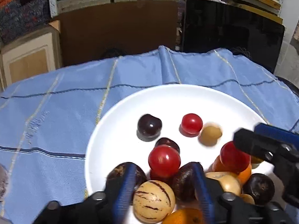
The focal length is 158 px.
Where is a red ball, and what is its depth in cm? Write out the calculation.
Position in the image: (164, 160)
Edge pixels: (151, 151), (177, 171)
Apparent span = √((177 − 151)² + (171 − 151)²) = 33 px
Real span ≈ 3.1 cm
Depth = focal length × real span / apparent span = 158 × 3.1 / 33 = 14.8 cm
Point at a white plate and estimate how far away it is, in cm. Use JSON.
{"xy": [119, 118], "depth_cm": 21.0}
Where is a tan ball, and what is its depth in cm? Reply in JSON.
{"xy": [210, 134], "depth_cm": 19.9}
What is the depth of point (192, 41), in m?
0.976
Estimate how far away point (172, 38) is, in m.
1.007
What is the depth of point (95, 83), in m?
0.317
